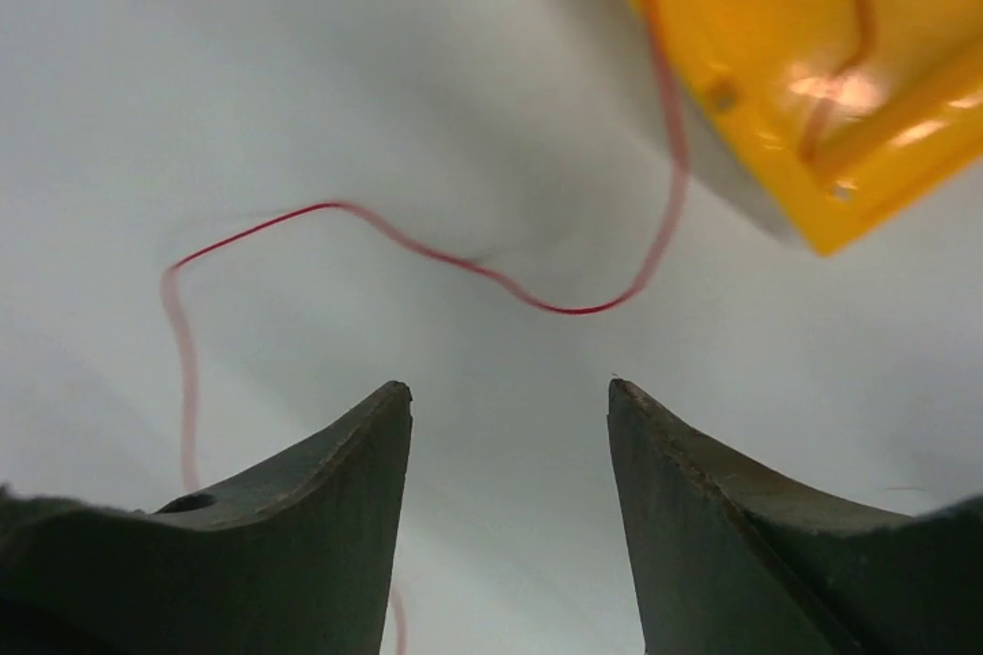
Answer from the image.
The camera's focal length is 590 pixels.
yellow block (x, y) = x=856, y=96
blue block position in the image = blue block not found
